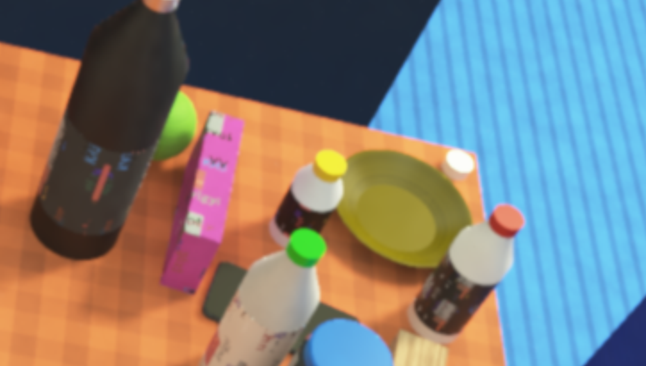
more distant: point 507,295 or point 247,93: Point 507,295.
the box at pixel 202,204 depth estimate: 1.36 m.
nearer the camera, point 339,8 or point 513,231: Point 513,231.
